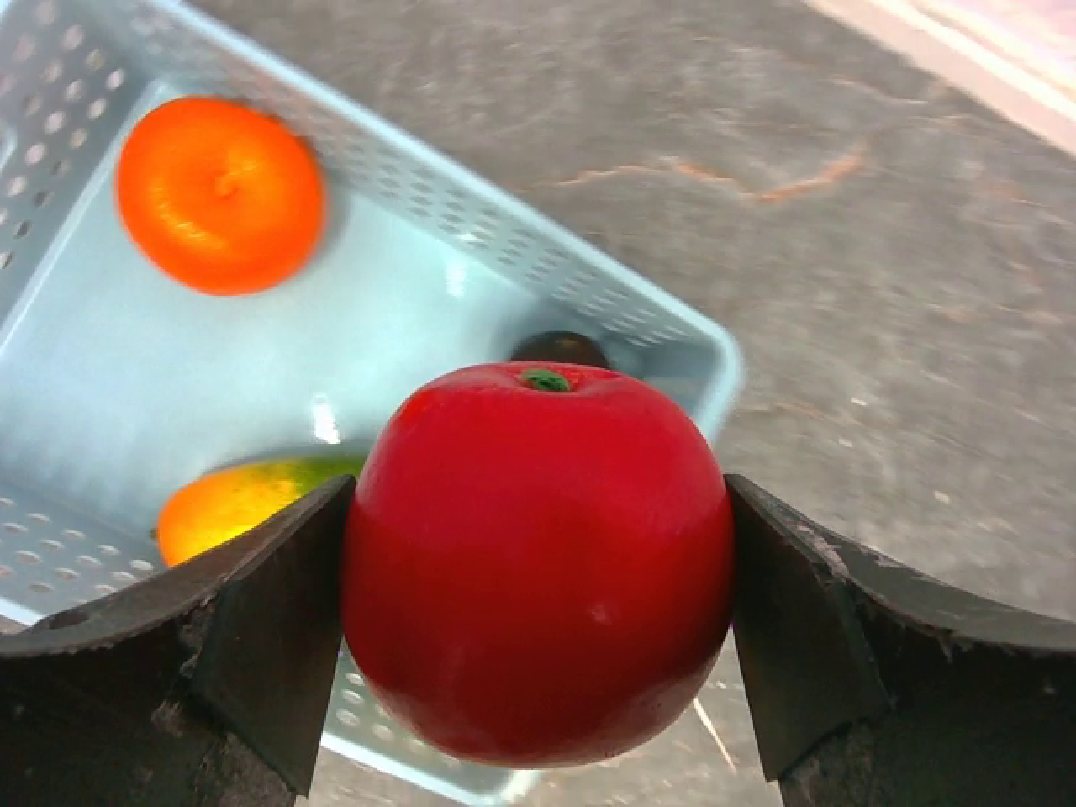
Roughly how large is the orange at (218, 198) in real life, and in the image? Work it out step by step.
Physical size ≈ 7.3 cm
Endpoints: (182, 283), (256, 111)
Size in the image = √((256 - 182)² + (283 - 111)²) = 187 px
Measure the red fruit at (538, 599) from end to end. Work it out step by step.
Physical size ≈ 7.1 cm
Endpoints: (538, 365), (538, 767)
Size in the image = 767 - 365 = 402 px
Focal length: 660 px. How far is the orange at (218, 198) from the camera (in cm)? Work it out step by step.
Depth = focal length · physical size / size in the image = 660 · 7.3 / 187 = 25.8 cm
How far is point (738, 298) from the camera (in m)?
0.353
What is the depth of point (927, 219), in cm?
37.4
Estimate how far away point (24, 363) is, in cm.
28.3
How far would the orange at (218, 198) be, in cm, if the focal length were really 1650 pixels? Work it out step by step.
Depth = focal length · physical size / size in the image = 1650 · 7.3 / 187 = 64.4 cm
